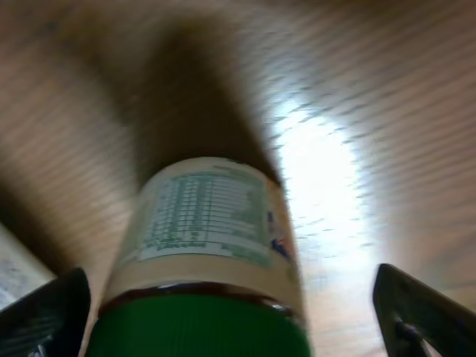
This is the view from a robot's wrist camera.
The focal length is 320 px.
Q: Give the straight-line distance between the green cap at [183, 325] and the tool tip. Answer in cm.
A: roughly 2.3 cm
